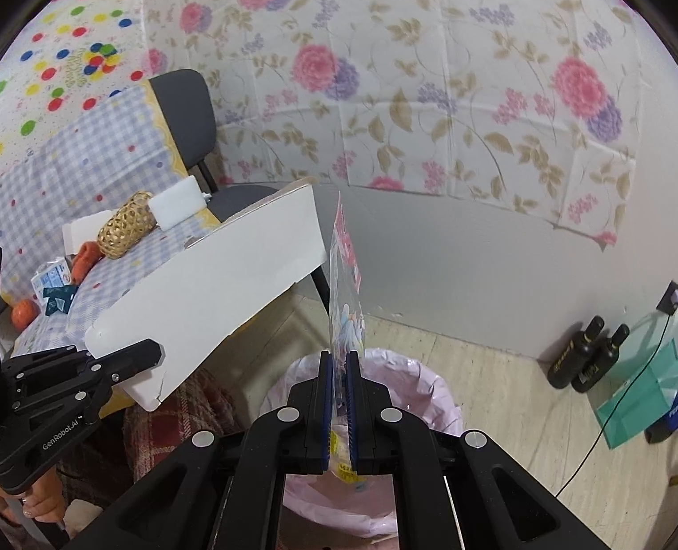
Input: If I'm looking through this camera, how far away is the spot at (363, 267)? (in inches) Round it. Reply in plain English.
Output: In camera coordinates, the spot at (363, 267) has a depth of 29 in.
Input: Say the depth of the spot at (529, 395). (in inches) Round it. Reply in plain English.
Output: In this image, the depth of the spot at (529, 395) is roughly 21 in.
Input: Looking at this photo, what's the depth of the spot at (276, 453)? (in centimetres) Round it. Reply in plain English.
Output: The spot at (276, 453) lies at roughly 6 cm from the camera.
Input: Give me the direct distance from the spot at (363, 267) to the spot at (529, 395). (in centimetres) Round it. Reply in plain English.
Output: The actual distance between the spot at (363, 267) and the spot at (529, 395) is close to 58 cm.
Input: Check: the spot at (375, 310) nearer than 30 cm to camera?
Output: no
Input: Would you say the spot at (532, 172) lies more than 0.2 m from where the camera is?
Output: yes
